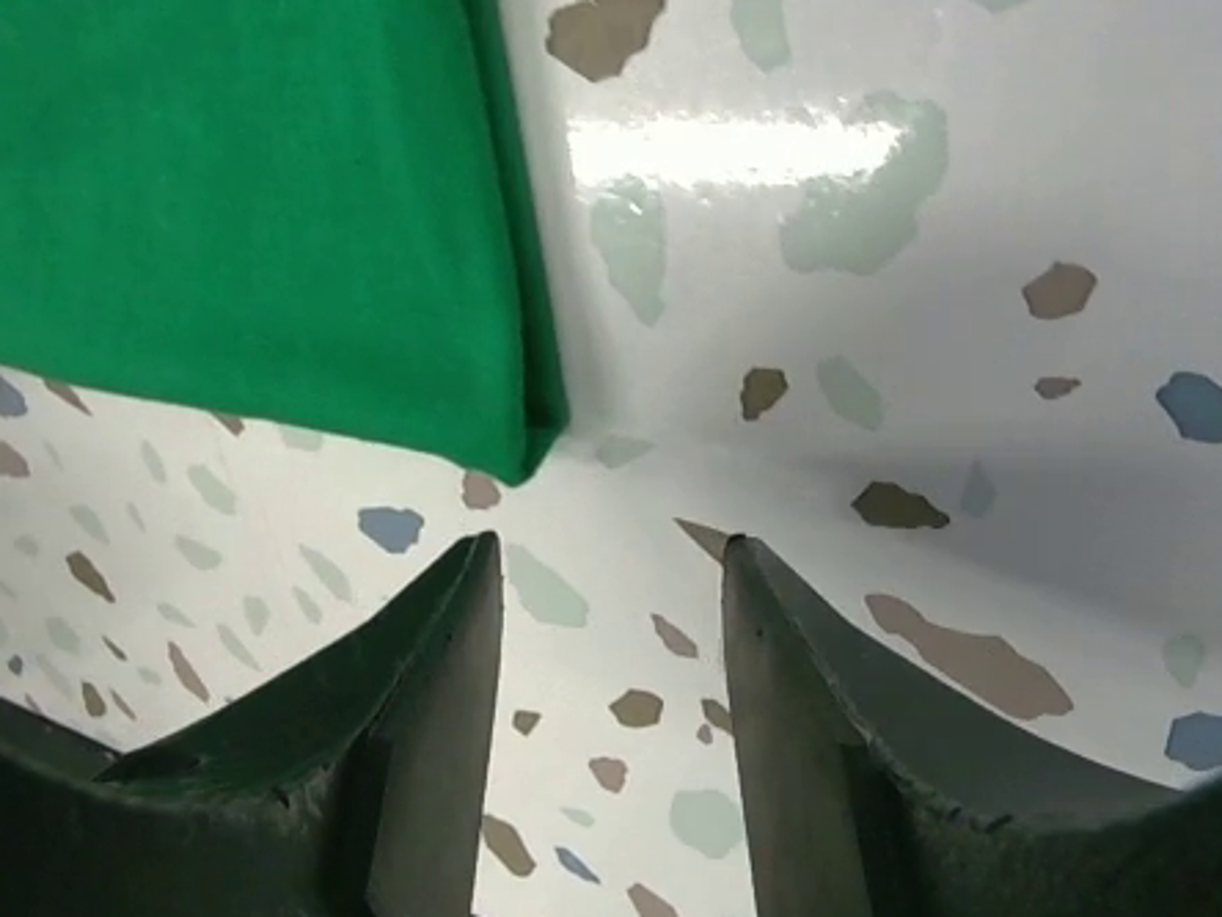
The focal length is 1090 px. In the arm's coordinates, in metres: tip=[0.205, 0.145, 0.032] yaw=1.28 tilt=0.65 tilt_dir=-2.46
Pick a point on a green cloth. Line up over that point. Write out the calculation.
Green cloth: at (111, 50)
Spot straight below the gripper: (698, 469)
Offset right in the image ≈ -0.112 m
Offset up in the image ≈ 0.052 m
Image right, in the arm's axes = (cos(yaw), sin(yaw)) = (cos(1.28), sin(1.28)) = (0.287, 0.958)
Image up, in the arm's axes = (-sin(yaw), cos(yaw)) = (-0.958, 0.287)
Move = offset right × image right + offset up × image up = -0.112 × (0.287, 0.958) + 0.052 × (-0.958, 0.287) = (-0.082, -0.092) m
Goal = tip + move = (0.205, 0.145) + (-0.082, -0.092) = (0.123, 0.053) m
Length of the move = √((-0.082)² + (-0.092)²) = 0.123 m
Lined up before moving (within 0.02 m)? 0.123 ≥ 0.02, so no
